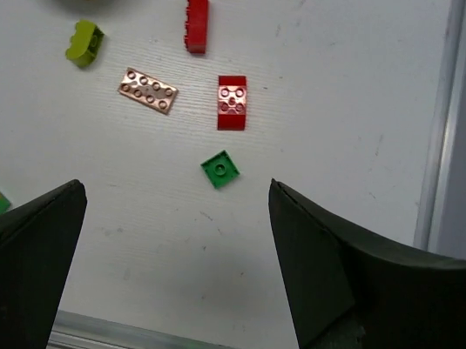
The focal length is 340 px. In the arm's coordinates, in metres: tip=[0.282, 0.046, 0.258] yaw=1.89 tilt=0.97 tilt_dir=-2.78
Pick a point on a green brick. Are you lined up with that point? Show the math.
Green brick: pixel (219, 169)
Where the gripper would land if lowered vertically: (199, 181)
Error right in the image ≈ 0.023 m
Error up in the image ≈ 0.015 m
Image right, in the arm's axes = (cos(yaw), sin(yaw)) = (cos(1.89), sin(1.89)) = (-0.314, 0.949)
Image up, in the arm's axes = (-sin(yaw), cos(yaw)) = (-0.949, -0.314)
Move = error right × image right + error up × image up = 0.023 × (-0.314, 0.949) + 0.015 × (-0.949, -0.314) = (-0.021, 0.017) m
Target = tip + move = (0.282, 0.046) + (-0.021, 0.017) = (0.261, 0.063) m
Distance to move = √((-0.021)² + 0.017²) = 0.027 m
Lined up (within 0.02 m)? 0.027 ≥ 0.02, so no
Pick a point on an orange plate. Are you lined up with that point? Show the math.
Orange plate: pixel (147, 90)
Where the gripper would land if lowered vertically: (199, 181)
Error right in the image ≈ -0.059 m
Error up in the image ≈ 0.104 m
Image right, in the arm's axes = (cos(yaw), sin(yaw)) = (cos(1.89), sin(1.89)) = (-0.314, 0.949)
Image up, in the arm's axes = (-sin(yaw), cos(yaw)) = (-0.949, -0.314)
Move = error right × image right + error up × image up = -0.059 × (-0.314, 0.949) + 0.104 × (-0.949, -0.314) = (-0.080, -0.089) m
Target = tip + move = (0.282, 0.046) + (-0.080, -0.089) = (0.202, -0.043) m
Distance to move = √((-0.080)² + (-0.089)²) = 0.120 m
Lined up (within 0.02 m)? 0.120 ≥ 0.02, so no
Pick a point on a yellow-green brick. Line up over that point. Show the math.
Yellow-green brick: pixel (84, 43)
Where the gripper would land if lowered vertically: (199, 181)
Error right in the image ≈ -0.126 m
Error up in the image ≈ 0.152 m
Image right, in the arm's axes = (cos(yaw), sin(yaw)) = (cos(1.89), sin(1.89)) = (-0.314, 0.949)
Image up, in the arm's axes = (-sin(yaw), cos(yaw)) = (-0.949, -0.314)
Move = error right × image right + error up × image up = -0.126 × (-0.314, 0.949) + 0.152 × (-0.949, -0.314) = (-0.105, -0.167) m
Target = tip + move = (0.282, 0.046) + (-0.105, -0.167) = (0.177, -0.121) m
Distance to move = √((-0.105)² + (-0.167)²) = 0.197 m
Lined up before moving (within 0.02 m)? 0.197 ≥ 0.02, so no
